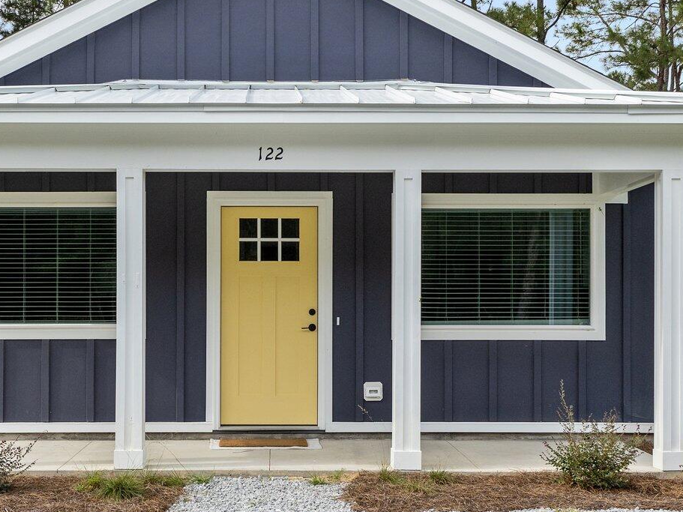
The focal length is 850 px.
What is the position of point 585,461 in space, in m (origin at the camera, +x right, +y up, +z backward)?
(1.63, -1.37, -5.96)

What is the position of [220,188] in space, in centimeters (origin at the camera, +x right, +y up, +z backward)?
(-105, 59, -727)

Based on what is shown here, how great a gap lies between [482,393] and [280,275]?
78.8 inches

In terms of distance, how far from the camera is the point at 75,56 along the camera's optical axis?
7277 mm

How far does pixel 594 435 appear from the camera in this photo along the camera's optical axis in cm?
609

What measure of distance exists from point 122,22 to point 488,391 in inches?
179

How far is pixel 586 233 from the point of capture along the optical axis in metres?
7.47

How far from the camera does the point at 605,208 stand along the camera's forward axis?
7.42 meters

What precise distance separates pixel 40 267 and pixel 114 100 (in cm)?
216

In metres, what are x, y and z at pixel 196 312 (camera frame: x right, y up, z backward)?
(-1.26, -0.48, -7.27)

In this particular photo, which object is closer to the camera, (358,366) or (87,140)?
(87,140)

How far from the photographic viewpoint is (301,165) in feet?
19.4

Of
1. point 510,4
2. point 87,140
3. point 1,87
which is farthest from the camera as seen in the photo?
point 510,4

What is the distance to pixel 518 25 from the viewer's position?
1866 centimetres

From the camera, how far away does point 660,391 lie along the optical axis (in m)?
6.17

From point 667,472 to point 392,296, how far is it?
89.1 inches

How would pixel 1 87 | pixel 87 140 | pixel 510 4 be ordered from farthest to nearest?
pixel 510 4 > pixel 1 87 > pixel 87 140

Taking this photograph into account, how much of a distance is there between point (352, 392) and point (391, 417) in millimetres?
416

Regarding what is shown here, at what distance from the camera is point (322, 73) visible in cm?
744

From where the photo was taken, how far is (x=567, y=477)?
605 centimetres

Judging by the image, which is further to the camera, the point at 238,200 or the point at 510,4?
the point at 510,4

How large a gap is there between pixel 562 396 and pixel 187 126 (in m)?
3.71

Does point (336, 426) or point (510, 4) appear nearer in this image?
point (336, 426)
